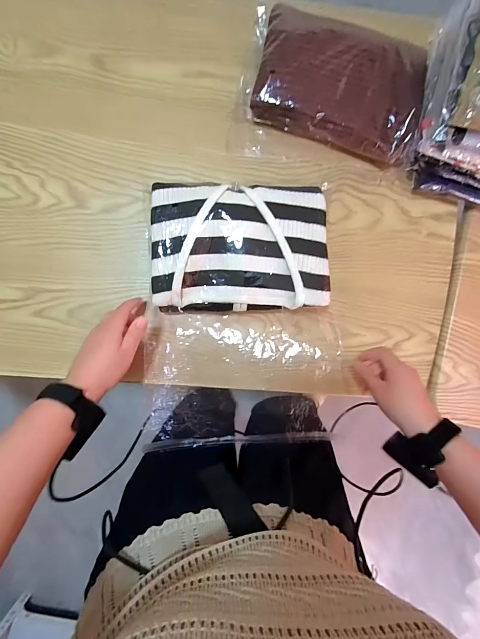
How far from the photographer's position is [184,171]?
1.575 feet

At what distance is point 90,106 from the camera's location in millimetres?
467

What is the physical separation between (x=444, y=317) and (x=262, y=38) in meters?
0.504

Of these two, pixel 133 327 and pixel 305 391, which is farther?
pixel 305 391

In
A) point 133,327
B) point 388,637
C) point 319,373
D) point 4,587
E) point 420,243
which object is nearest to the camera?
point 388,637

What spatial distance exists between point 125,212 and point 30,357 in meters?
0.253

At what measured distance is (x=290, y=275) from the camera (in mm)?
436

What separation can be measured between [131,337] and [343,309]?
12.34 inches

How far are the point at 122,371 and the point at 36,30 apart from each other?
1.688 ft

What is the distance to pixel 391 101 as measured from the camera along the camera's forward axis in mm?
442

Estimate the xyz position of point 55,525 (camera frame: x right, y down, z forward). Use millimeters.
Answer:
(-705, 785, 1231)

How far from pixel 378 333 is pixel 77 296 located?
1.519 ft

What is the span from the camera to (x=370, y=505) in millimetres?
1310

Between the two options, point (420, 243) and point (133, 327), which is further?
point (420, 243)

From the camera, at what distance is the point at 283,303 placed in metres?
0.447

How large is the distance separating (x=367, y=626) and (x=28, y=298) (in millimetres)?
520

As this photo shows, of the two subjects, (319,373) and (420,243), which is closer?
(319,373)

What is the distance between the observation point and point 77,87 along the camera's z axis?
46.6 centimetres

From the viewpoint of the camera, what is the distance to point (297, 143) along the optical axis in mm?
493

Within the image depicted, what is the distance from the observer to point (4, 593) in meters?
1.130

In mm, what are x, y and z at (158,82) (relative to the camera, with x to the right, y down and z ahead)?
(-119, -348, 473)

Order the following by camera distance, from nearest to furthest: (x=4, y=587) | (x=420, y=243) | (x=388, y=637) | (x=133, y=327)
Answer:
(x=388, y=637)
(x=133, y=327)
(x=420, y=243)
(x=4, y=587)

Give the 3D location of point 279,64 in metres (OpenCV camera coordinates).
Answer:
(0.052, -0.340, 0.431)
